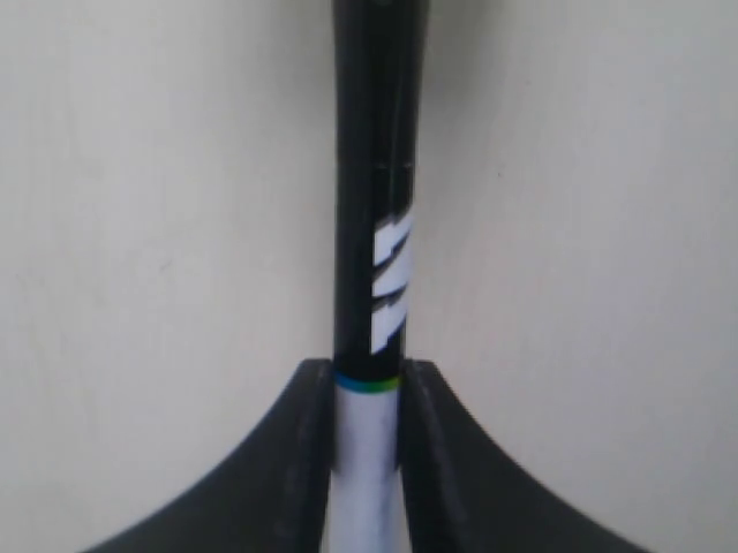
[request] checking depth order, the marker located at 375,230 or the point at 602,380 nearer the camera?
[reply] The marker located at 375,230.
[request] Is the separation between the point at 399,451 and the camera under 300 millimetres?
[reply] Yes.
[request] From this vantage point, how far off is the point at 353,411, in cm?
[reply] 10.3 centimetres.
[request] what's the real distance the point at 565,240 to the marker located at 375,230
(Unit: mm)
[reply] 65 millimetres.
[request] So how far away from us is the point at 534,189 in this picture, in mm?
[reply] 137 millimetres.
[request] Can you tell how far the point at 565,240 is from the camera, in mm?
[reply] 139 millimetres.
